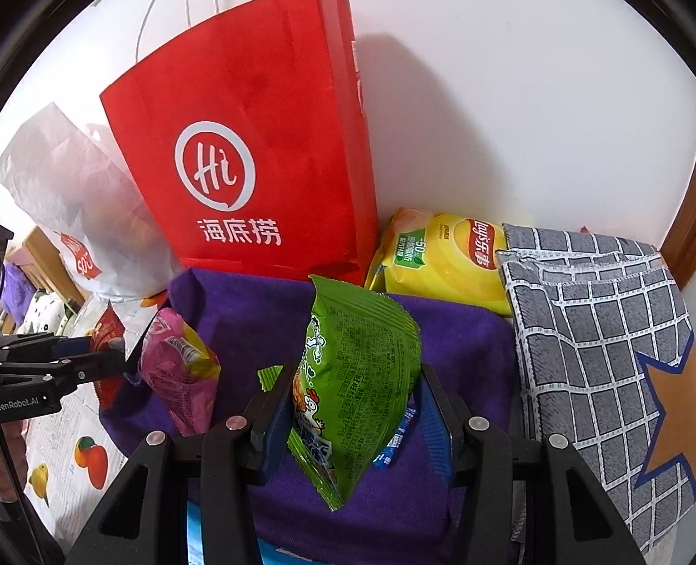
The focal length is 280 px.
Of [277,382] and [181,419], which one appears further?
[181,419]

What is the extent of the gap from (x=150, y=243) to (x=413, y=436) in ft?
1.158

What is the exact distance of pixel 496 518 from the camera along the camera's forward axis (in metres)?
0.036

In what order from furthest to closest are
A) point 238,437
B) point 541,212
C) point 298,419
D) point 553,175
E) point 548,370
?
point 541,212, point 553,175, point 548,370, point 298,419, point 238,437

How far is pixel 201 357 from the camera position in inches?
7.08

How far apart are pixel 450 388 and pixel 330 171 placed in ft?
0.595

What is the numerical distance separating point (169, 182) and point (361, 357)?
0.793ft

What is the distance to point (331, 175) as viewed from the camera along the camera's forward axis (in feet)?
0.577

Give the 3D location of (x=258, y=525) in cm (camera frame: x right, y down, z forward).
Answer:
(-6.7, 17.4, 13.7)

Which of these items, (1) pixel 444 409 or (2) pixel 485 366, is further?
(2) pixel 485 366

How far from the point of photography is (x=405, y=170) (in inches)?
10.99

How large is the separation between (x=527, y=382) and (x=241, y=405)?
0.224 m

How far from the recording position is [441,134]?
24.1 cm

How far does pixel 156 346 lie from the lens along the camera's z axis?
186 mm

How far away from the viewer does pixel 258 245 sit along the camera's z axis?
24.4 cm

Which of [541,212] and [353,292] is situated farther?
[541,212]

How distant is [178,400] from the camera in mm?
173

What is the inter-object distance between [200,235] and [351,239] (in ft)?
0.520

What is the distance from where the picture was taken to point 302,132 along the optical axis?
15.6 cm

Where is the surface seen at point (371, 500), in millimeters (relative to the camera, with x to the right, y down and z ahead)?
(15, 148, 149)

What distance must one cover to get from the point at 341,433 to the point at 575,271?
0.258 meters

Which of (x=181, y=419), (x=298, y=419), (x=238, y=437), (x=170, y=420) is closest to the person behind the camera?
(x=238, y=437)

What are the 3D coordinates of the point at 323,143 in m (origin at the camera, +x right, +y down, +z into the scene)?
(-0.015, -0.087, 0.159)
